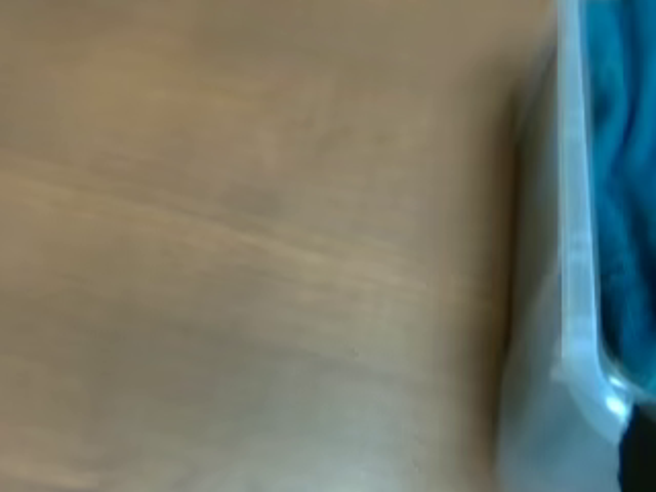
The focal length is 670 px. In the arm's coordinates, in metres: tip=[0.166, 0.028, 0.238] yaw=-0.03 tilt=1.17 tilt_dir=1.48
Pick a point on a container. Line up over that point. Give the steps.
Container: at (570, 396)
Spot straight below the gripper: below the picture
Error right in the picture ≈ 0.133 m
Error up in the picture ≈ 0.073 m
Picture right, in the arm's axes = (cos(yaw), sin(yaw)) = (cos(-0.03), sin(-0.03)) = (1.000, -0.030)
Picture up, in the arm's axes = (-sin(yaw), cos(yaw)) = (0.030, 1.000)
Move = error right * picture right + error up * picture up = 0.133 * (1.000, -0.030) + 0.073 * (0.030, 1.000) = (0.135, 0.069) m
Target = tip + move = (0.166, 0.028) + (0.135, 0.069) = (0.301, 0.097) m
Length of the move = sqrt(0.135^2 + 0.069^2) = 0.152 m
Lined up to begin with (within 0.02 m)? 0.152 >= 0.02, so no
